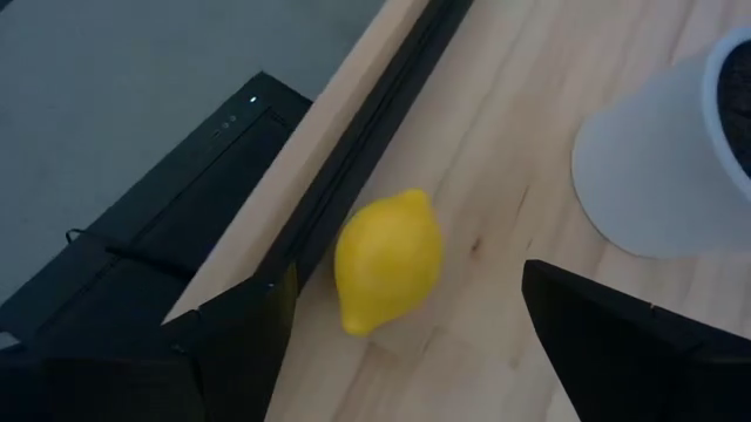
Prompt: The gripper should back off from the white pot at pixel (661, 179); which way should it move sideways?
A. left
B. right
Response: A

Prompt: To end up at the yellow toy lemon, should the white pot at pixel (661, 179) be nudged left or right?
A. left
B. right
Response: A

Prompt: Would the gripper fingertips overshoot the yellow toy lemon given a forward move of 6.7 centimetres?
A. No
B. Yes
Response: B

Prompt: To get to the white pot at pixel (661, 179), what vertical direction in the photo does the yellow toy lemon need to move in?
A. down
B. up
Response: B

